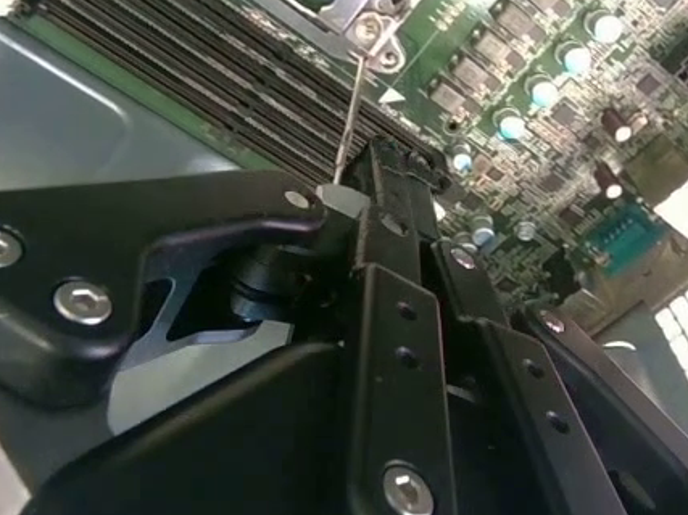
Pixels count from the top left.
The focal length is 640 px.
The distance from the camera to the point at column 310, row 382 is 8.2 cm.
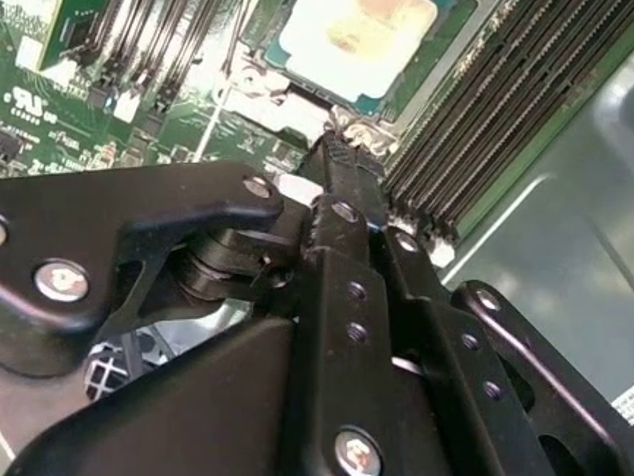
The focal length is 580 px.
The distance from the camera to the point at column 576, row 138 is 21.7 cm.
